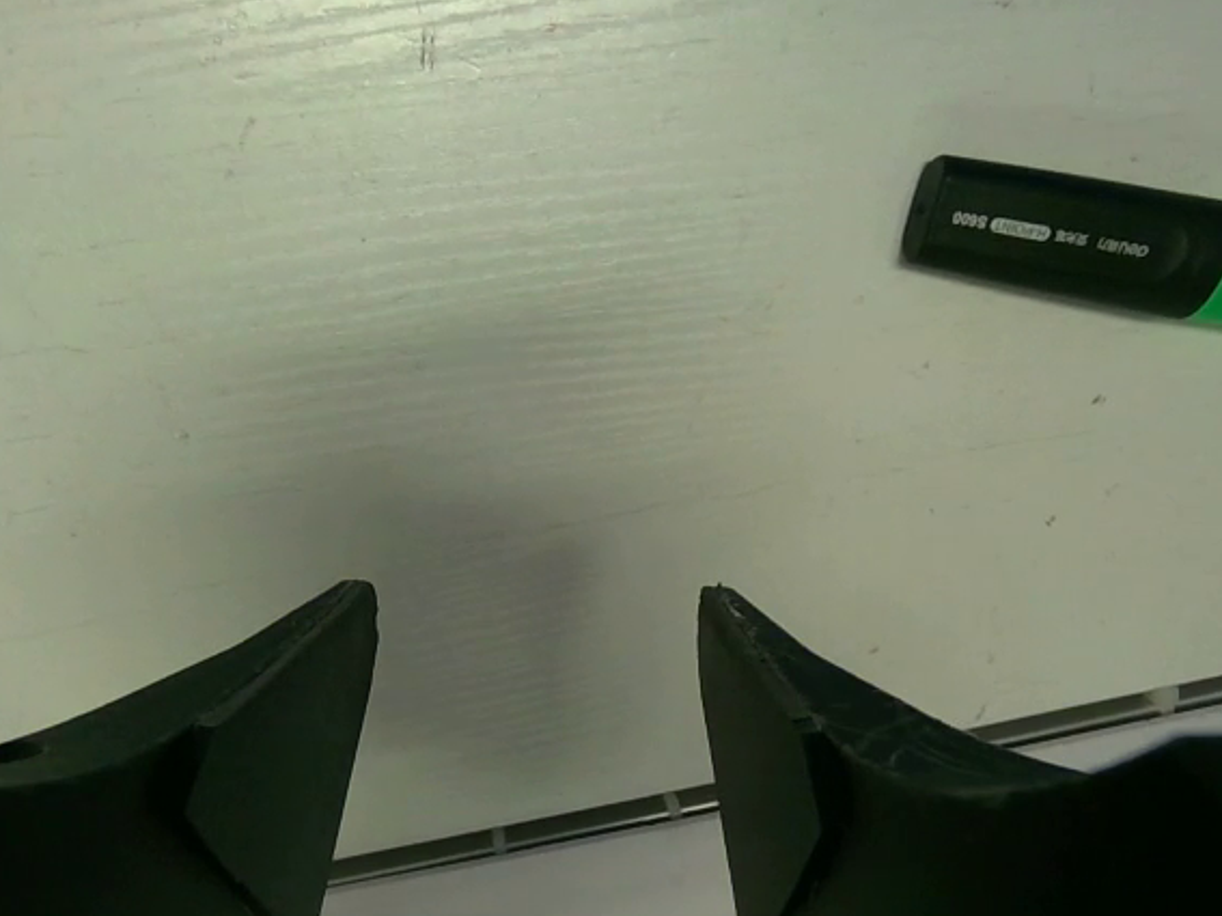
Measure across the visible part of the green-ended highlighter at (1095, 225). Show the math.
Actual span ≈ 2.6 cm
Edges: (1083, 298), (1103, 181)
Span in the image = sqrt((1103 - 1083)^2 + (298 - 181)^2) = 119 px
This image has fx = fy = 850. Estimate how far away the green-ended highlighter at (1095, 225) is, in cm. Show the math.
Distance = focal length * actual span / span in the image = 850 * 2.6 / 119 = 18.6 cm
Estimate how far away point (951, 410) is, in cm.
21.7
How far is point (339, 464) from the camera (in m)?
0.201
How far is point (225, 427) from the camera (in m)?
0.194
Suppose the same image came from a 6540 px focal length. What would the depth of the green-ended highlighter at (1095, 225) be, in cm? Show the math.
Distance = focal length * actual span / span in the image = 6540 * 2.6 / 119 = 142.9 cm
